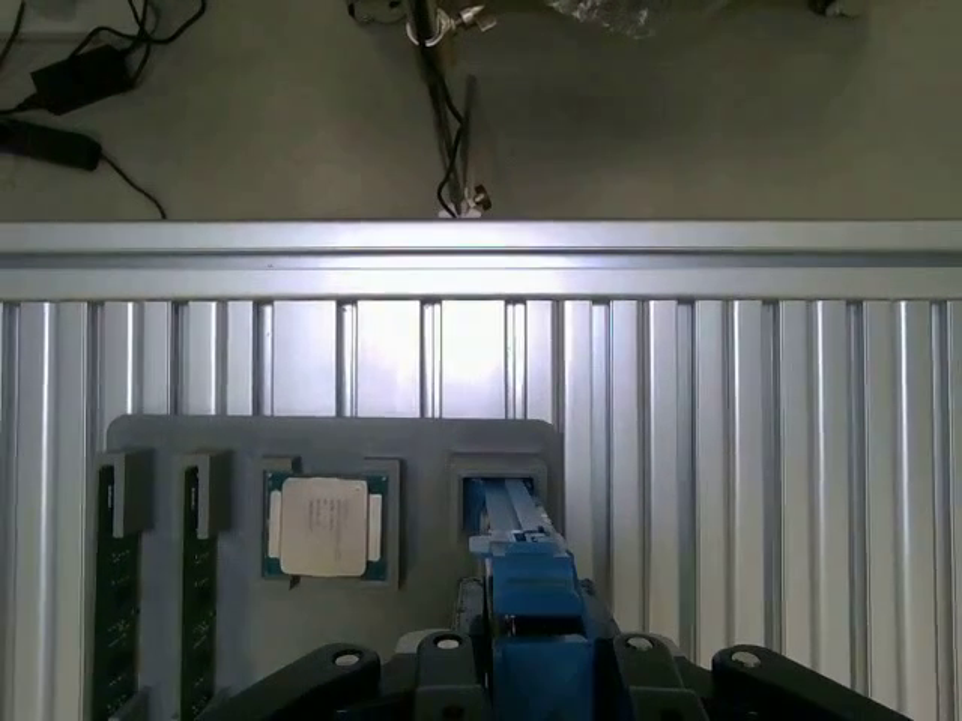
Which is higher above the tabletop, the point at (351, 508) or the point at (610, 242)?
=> It's the point at (351, 508).
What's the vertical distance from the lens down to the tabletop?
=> It's 10.9 inches up.
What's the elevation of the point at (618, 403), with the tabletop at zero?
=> It's 0.0 inches up.
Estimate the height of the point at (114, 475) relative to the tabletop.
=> Its height is 1.0 inches.
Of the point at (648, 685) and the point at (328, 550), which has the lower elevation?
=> The point at (328, 550) is lower.
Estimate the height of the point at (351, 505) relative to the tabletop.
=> Its height is 0.8 inches.
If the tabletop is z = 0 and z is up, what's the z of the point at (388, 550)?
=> It's 0.6 inches up.
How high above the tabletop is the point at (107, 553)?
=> It's 1.1 inches up.
